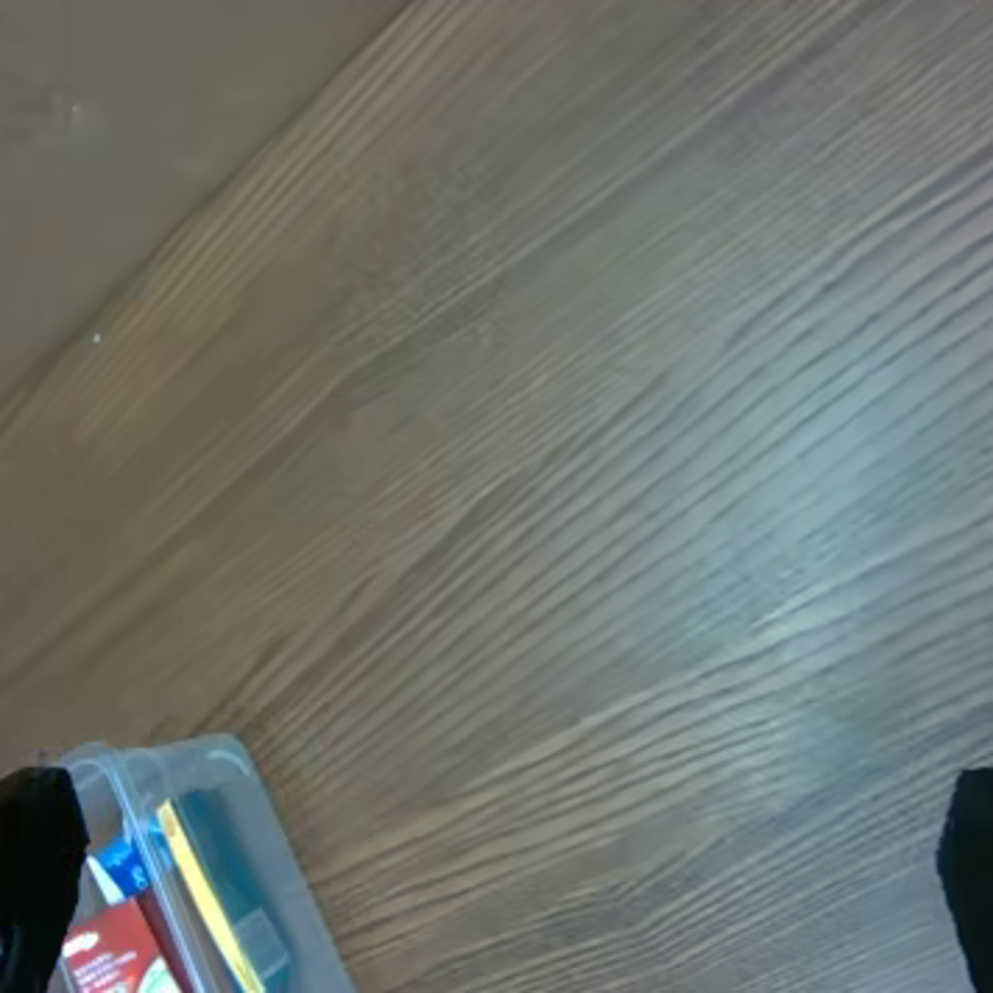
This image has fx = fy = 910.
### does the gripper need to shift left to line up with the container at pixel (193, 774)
Yes.

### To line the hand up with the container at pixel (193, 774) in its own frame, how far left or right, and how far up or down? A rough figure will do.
Left by 6 in, down by 11 in.

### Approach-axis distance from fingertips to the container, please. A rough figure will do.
About 12 in.

